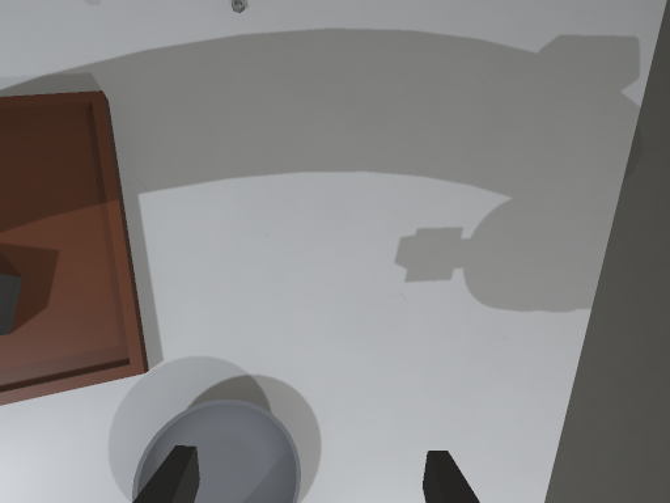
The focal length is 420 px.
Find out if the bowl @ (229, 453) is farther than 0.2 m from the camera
Yes.
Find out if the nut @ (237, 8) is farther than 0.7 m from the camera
No.
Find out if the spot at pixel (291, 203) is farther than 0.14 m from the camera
Yes.
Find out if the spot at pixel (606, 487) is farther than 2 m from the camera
No.
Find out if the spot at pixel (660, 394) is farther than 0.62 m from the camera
Yes.
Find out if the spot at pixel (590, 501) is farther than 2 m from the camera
No.
